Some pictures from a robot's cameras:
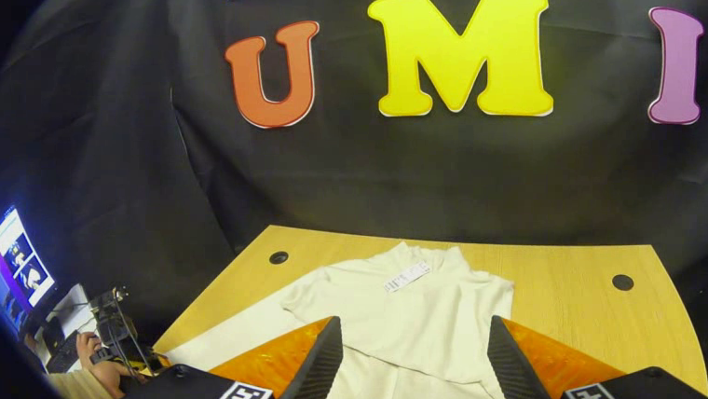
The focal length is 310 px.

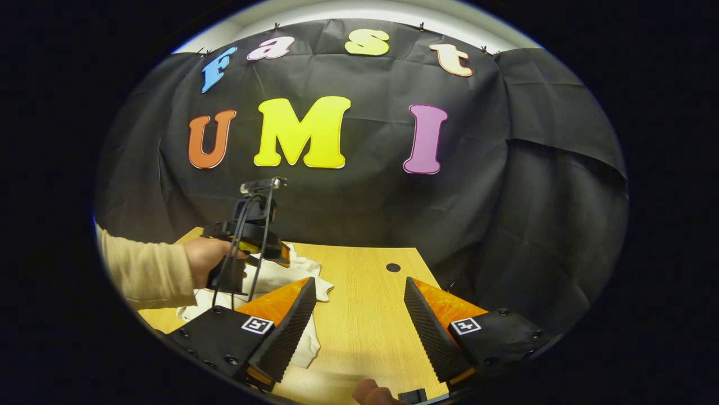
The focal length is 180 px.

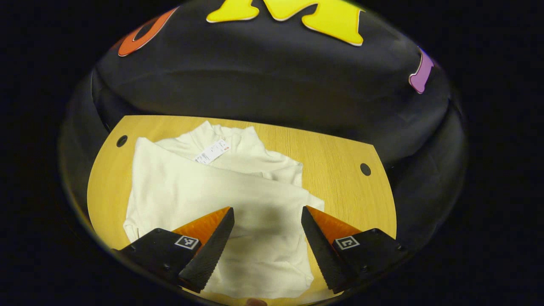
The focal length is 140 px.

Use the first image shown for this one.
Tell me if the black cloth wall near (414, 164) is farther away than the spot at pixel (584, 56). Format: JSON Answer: {"estimate": true}
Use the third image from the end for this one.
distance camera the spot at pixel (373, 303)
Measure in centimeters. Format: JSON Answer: {"estimate_cm": 60}
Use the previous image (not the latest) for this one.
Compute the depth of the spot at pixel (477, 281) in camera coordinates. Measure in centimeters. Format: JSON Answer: {"estimate_cm": 71}
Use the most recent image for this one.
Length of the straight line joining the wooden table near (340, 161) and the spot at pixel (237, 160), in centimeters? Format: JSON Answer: {"estimate_cm": 33}
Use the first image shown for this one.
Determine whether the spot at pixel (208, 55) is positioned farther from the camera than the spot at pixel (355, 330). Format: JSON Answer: {"estimate": true}
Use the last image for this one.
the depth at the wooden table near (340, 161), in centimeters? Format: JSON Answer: {"estimate_cm": 41}
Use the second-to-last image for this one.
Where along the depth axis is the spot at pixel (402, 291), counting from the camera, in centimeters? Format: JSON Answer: {"estimate_cm": 53}
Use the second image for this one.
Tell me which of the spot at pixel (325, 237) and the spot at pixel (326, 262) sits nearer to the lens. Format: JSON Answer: {"estimate": "spot at pixel (326, 262)"}
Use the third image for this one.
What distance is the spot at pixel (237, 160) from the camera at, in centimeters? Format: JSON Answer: {"estimate_cm": 33}
